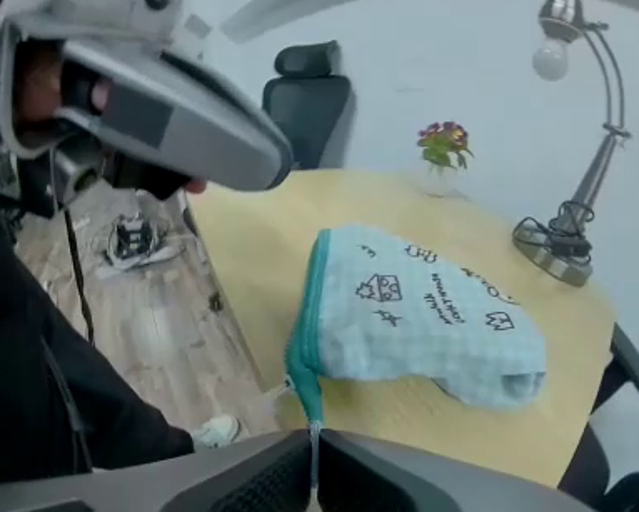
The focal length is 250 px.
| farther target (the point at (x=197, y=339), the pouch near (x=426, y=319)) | The point at (x=197, y=339) |
